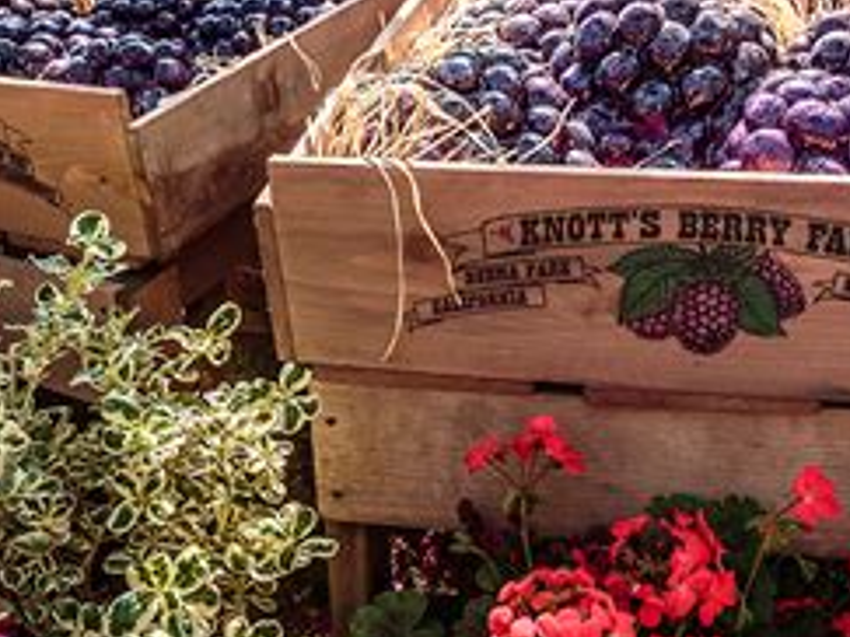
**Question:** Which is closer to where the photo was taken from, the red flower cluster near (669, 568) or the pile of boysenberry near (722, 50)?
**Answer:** the red flower cluster

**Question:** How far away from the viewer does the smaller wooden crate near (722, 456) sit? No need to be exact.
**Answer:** about 47 inches

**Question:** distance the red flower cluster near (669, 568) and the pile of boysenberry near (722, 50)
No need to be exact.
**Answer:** about 16 inches

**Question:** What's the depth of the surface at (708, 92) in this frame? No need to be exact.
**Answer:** about 52 inches

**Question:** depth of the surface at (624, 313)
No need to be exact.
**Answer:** about 46 inches

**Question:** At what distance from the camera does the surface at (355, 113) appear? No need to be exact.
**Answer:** about 49 inches

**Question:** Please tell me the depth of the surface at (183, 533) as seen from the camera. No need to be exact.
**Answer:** about 46 inches

